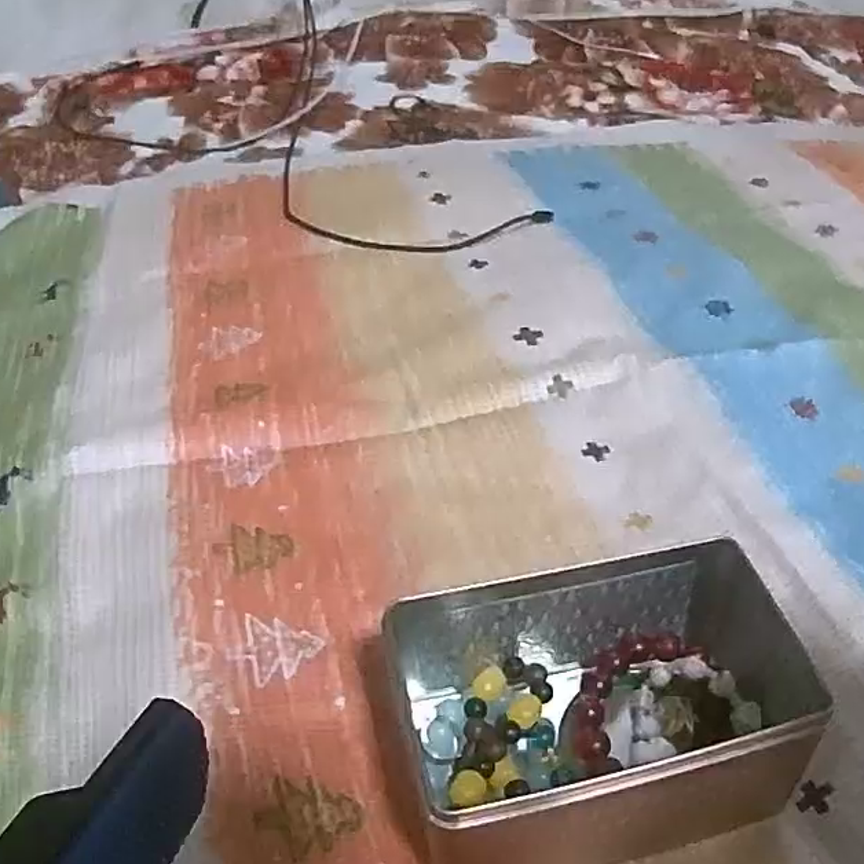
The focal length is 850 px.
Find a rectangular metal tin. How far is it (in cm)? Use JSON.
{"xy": [656, 808], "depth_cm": 26.3}
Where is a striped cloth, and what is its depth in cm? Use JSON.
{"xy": [395, 423], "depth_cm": 47.2}
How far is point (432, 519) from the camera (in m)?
0.42
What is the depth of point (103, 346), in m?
0.51
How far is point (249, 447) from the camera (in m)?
0.45
